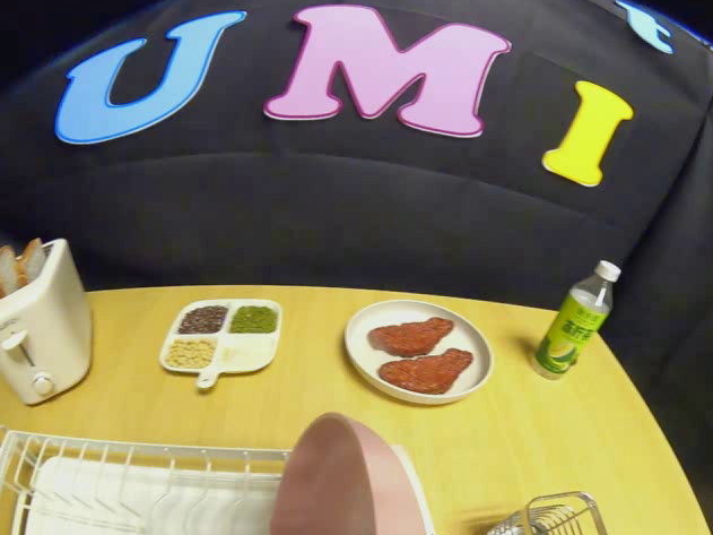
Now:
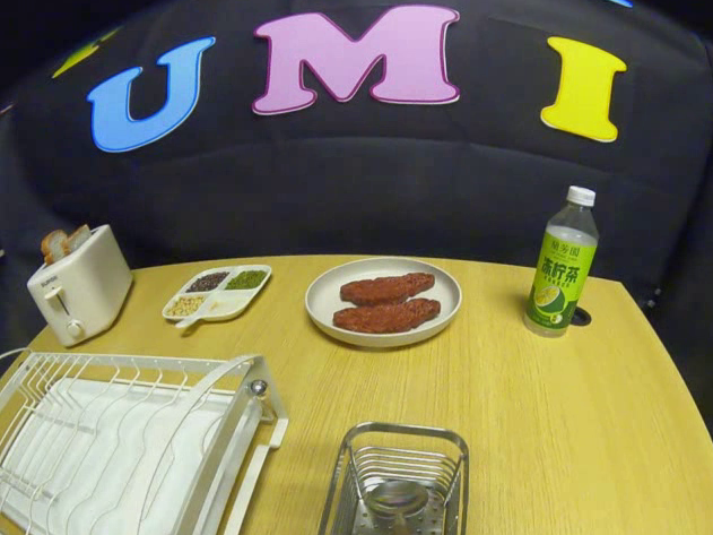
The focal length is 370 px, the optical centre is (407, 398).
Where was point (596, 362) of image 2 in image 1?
[590, 399]
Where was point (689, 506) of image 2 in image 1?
[672, 501]
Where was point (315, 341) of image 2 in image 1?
[368, 398]
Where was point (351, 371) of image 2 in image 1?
[418, 429]
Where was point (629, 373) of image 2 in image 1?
[614, 406]
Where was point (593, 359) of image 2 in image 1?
[588, 396]
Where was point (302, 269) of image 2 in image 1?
[309, 307]
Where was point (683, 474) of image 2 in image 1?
[663, 480]
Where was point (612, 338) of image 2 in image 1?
[595, 375]
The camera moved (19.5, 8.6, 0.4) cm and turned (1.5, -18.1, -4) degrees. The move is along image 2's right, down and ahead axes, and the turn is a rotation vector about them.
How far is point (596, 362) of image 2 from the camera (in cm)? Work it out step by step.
In image 1: (590, 399)
Lens distortion: too large to triangulate
Depth by eye ≈ 38.8 cm
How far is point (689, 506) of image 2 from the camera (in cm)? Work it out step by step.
In image 1: (672, 501)
Lens distortion: too large to triangulate
Depth by eye ≈ 25.7 cm
